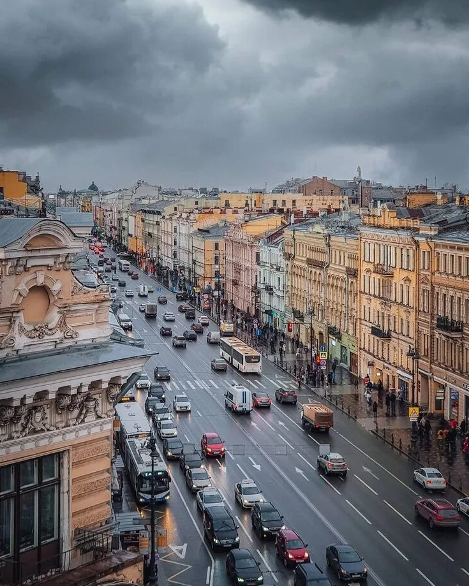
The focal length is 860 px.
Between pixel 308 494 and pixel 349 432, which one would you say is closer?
pixel 308 494

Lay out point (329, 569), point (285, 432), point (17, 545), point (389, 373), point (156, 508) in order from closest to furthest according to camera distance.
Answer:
point (17, 545)
point (329, 569)
point (156, 508)
point (285, 432)
point (389, 373)

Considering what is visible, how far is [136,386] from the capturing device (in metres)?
72.8

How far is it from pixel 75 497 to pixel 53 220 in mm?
5625

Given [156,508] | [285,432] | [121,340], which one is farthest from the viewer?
[285,432]

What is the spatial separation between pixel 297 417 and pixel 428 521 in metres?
23.1

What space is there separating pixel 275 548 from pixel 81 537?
22.0 m

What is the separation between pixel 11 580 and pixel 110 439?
352 centimetres

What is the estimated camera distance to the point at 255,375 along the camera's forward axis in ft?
262

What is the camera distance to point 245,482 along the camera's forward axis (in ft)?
147

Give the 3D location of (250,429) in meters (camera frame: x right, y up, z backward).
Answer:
(1.10, -9.47, -59.77)

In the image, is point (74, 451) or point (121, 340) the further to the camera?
point (121, 340)

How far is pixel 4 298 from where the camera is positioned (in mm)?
16797

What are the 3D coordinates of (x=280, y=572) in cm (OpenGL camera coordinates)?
(188, -1143, -3537)

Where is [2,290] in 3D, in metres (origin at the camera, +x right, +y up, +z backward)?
(-4.55, 0.05, -16.76)

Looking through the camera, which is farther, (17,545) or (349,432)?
(349,432)

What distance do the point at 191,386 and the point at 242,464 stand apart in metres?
23.8

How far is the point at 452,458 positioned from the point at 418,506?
1123 cm

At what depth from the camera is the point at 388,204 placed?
74.8 meters

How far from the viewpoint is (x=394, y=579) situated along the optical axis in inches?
1353

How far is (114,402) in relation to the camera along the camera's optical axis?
1849 cm

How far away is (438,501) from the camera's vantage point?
1623 inches

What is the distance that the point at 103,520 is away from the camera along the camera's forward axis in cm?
1802
